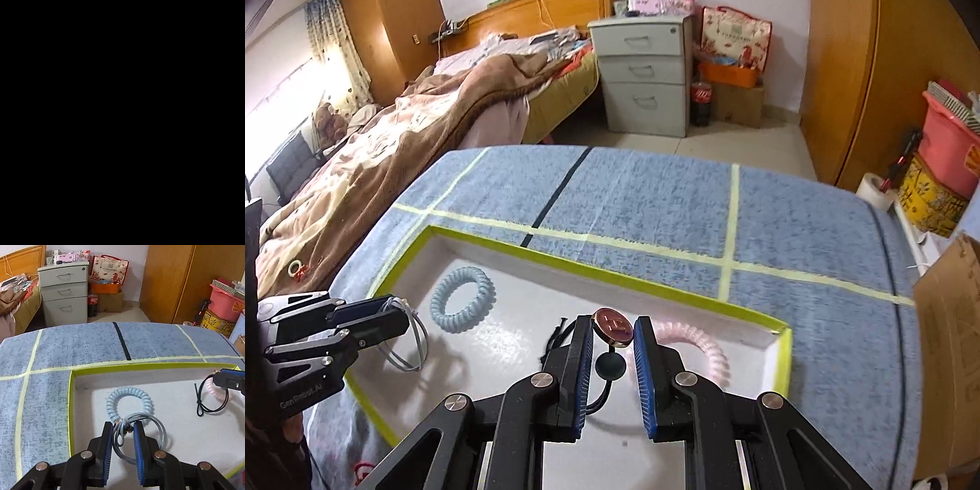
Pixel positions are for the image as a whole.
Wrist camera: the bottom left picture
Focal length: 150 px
The z-distance from the camera to the mottled blue tablecloth seen at (x=76, y=347) is 24 centimetres.
The z-distance from the camera to the white tray seen at (x=208, y=439) is 14 centimetres.
The z-distance from the camera to the surface at (x=119, y=485) is 10 centimetres.
The z-distance from the camera to the surface at (x=139, y=432) is 10 centimetres.
The z-distance from the camera to the surface at (x=105, y=346) is 25 centimetres.
The z-distance from the camera to the surface at (x=43, y=449) is 12 centimetres.
A straight line from the surface at (x=119, y=485) to the mottled blue tablecloth seen at (x=76, y=347) would be 21 centimetres long.
Seen from the camera, the surface at (x=138, y=397) lies at a depth of 18 centimetres.
